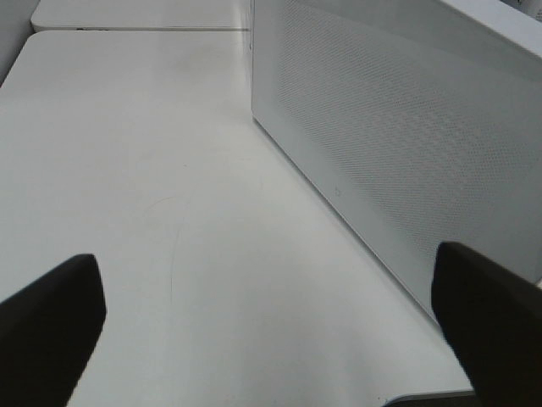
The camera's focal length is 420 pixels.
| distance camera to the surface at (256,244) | 425 mm. |
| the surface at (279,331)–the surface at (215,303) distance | 63 mm. |
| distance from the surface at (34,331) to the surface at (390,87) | 287 mm. |
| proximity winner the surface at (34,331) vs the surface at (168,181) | The surface at (34,331). |
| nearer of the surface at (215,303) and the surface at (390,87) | The surface at (390,87). |
